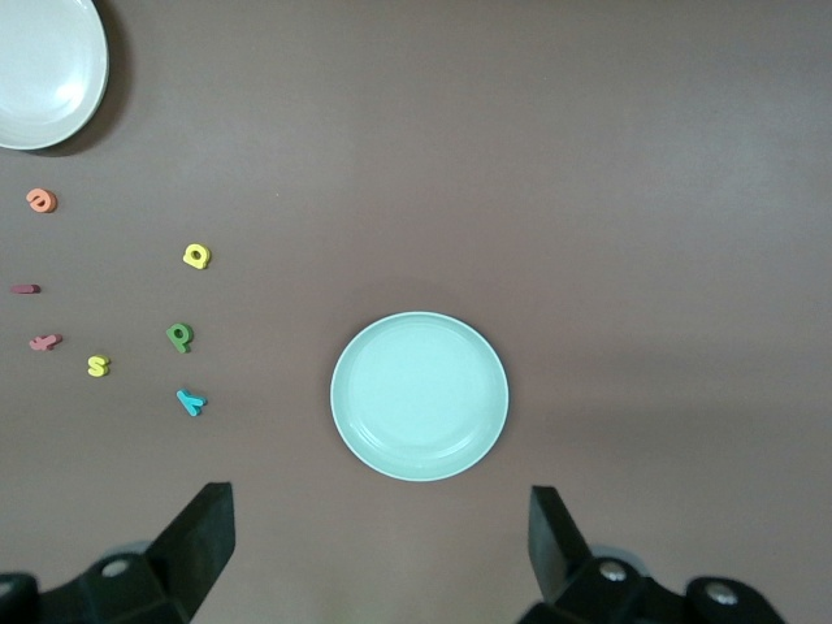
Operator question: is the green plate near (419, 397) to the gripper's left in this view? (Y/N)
N
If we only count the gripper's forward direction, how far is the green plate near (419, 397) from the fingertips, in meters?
It's 0.413 m.
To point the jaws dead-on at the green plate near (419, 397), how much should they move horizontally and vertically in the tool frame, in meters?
Move 0.015 m to the right and 0.085 m down.
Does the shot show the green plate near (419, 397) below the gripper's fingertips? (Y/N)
N.
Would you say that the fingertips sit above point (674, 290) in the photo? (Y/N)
N.
